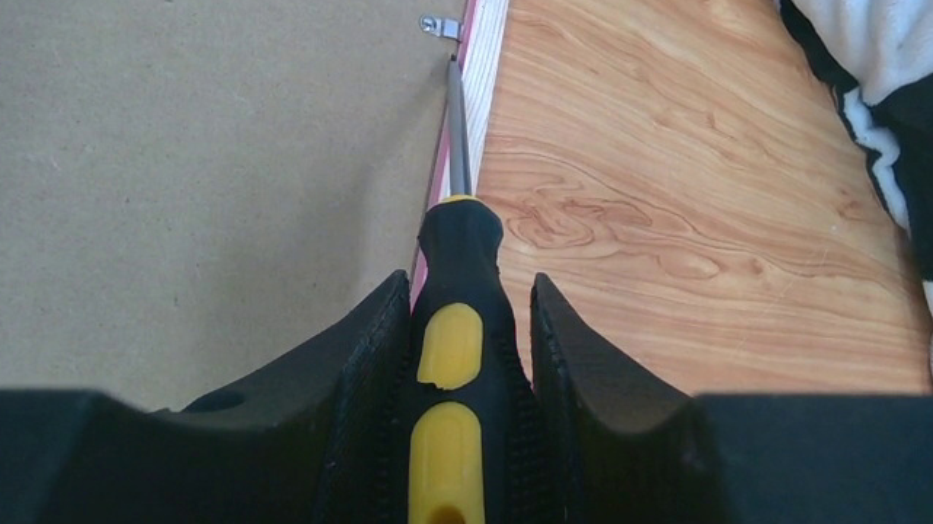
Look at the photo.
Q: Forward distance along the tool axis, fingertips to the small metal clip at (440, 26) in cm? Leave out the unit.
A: 13.0
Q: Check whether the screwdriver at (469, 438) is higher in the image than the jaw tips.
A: no
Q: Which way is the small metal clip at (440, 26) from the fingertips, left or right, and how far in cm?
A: left by 1.6
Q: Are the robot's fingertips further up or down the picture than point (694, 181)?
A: down
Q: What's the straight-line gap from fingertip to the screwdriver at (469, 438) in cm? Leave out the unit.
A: 5.5
